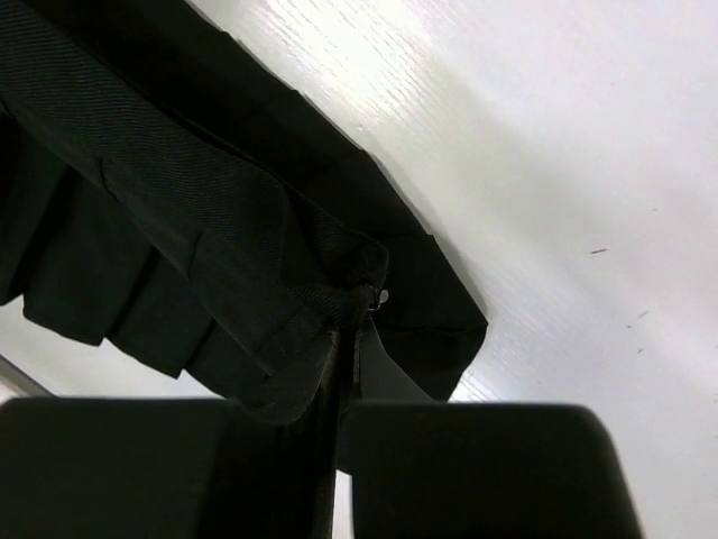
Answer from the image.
Query: What's the 3D distance pixel (577, 241) to pixel (116, 309), in mm? Tell me briefly.
Result: It comes to 283 mm.
Query: Roughly how far is pixel (145, 393) from pixel (190, 354) in the actual scene, in mm? Tell me briefly.
Result: Straight line: 66 mm.
Query: How far back from the lens is pixel (522, 478), in mm? Tell me briefly.
Result: Roughly 30 mm from the viewpoint.
Query: If I drew a straight line from pixel (110, 390) to pixel (551, 70), how long would it be, in mm? Tell me briefly.
Result: Looks like 357 mm.
Query: how much farther is pixel (145, 393) compared to pixel (577, 241)
Measure in mm. Tell me briefly.
Result: The gap is 82 mm.
Query: Please tell me the depth of pixel (190, 354) as seen from the camera. Measure in mm. Tell me briefly.
Result: It's roughly 288 mm from the lens.
Query: Pixel (116, 309) or pixel (551, 70), which one's closer? Tell me briefly.
Result: Pixel (551, 70), it seems.
